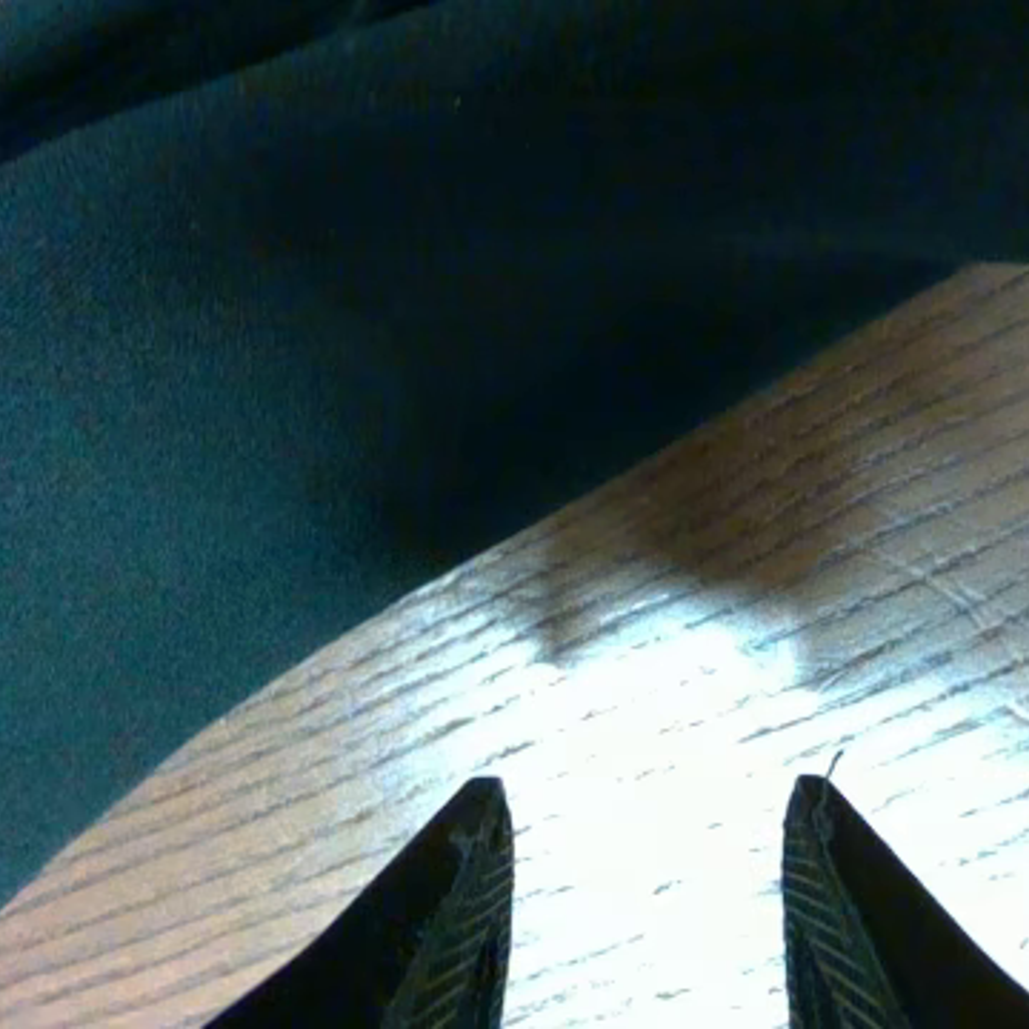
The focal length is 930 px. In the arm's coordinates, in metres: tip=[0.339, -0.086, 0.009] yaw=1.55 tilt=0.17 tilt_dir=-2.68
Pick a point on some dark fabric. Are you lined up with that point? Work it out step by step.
Dark fabric: pixel (267, 281)
Where the gripper would land: (662, 741)
Error right in the image ≈ -0.043 m
Error up in the image ≈ 0.056 m
Image right, in the arm's axes = (cos(yaw), sin(yaw)) = (cos(1.55), sin(1.55)) = (0.021, 1.000)
Image up, in the arm's axes = (-sin(yaw), cos(yaw)) = (-1.000, 0.021)
Move = error right * image right + error up * image up = -0.043 * (0.021, 1.000) + 0.056 * (-1.000, 0.021) = (-0.057, -0.042) m
Target = tip + move = (0.339, -0.086) + (-0.057, -0.042) = (0.282, -0.128) m
Length of the move = sqrt((-0.057)^2 + (-0.042)^2) = 0.071 m
Lined up (within 0.02 m)? 0.071 >= 0.02, so no
